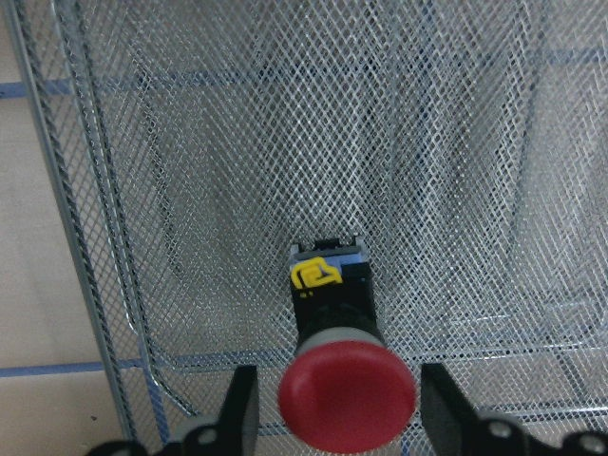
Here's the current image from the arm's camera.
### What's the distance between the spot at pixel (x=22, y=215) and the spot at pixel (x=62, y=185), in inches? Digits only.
8.2

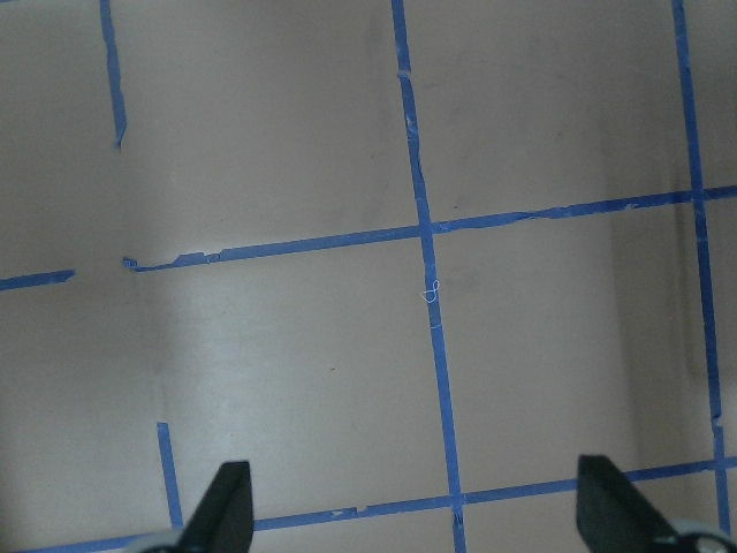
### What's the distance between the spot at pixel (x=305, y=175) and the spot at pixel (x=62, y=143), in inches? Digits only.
8.1

